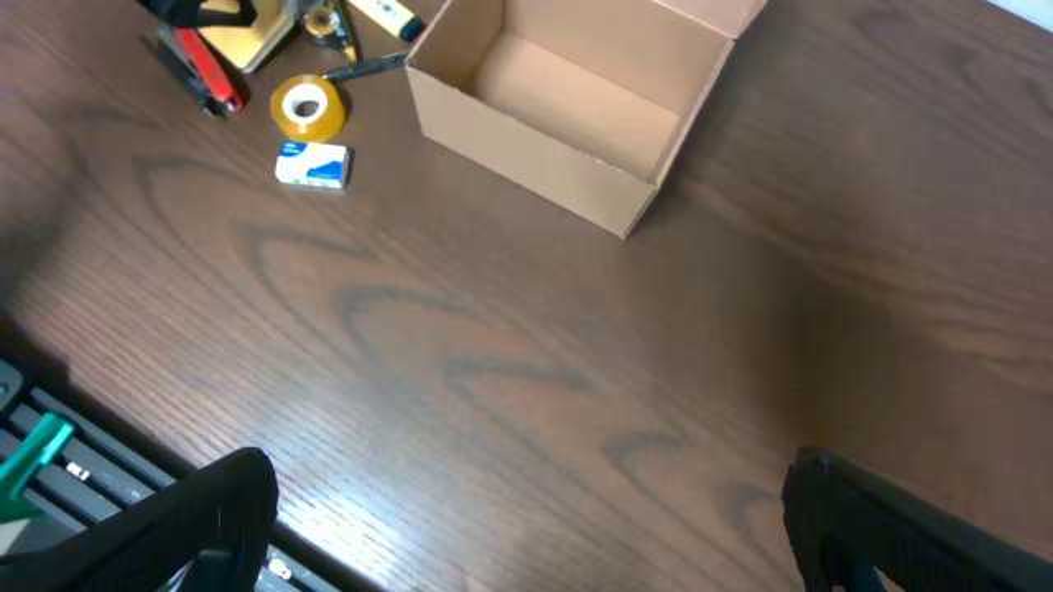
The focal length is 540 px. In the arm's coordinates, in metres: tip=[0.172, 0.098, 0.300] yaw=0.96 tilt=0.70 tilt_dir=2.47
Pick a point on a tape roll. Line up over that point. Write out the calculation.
Tape roll: pixel (308, 114)
Going straight down, the gripper lands at: (503, 453)
Gap right in the image ≈ -0.169 m
Gap up in the image ≈ 0.274 m
Image right, in the arm's axes = (cos(yaw), sin(yaw)) = (cos(0.96), sin(0.96)) = (0.574, 0.819)
Image up, in the arm's axes = (-sin(yaw), cos(yaw)) = (-0.819, 0.574)
Move = gap right · image right + gap up · image up = -0.169 · (0.574, 0.819) + 0.274 · (-0.819, 0.574) = (-0.321, 0.019) m
Target = tip + move = (0.172, 0.098) + (-0.321, 0.019) = (-0.149, 0.117) m
Distance to move = √((-0.321)² + 0.019²) = 0.322 m
Lined up already (within 0.02 m)? 0.322 ≥ 0.02, so no
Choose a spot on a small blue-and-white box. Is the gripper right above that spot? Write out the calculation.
Small blue-and-white box: pixel (313, 165)
Going straight down, the gripper lands at: (503, 453)
Gap right in the image ≈ -0.156 m
Gap up in the image ≈ 0.221 m
Image right, in the arm's axes = (cos(yaw), sin(yaw)) = (cos(0.96), sin(0.96)) = (0.574, 0.819)
Image up, in the arm's axes = (-sin(yaw), cos(yaw)) = (-0.819, 0.574)
Move = gap right · image right + gap up · image up = -0.156 · (0.574, 0.819) + 0.221 · (-0.819, 0.574) = (-0.271, -0.001) m
Target = tip + move = (0.172, 0.098) + (-0.271, -0.001) = (-0.099, 0.097) m
Distance to move = √((-0.271)² + (-0.001)²) = 0.271 m
Lined up (within 0.02 m)? 0.271 ≥ 0.02, so no
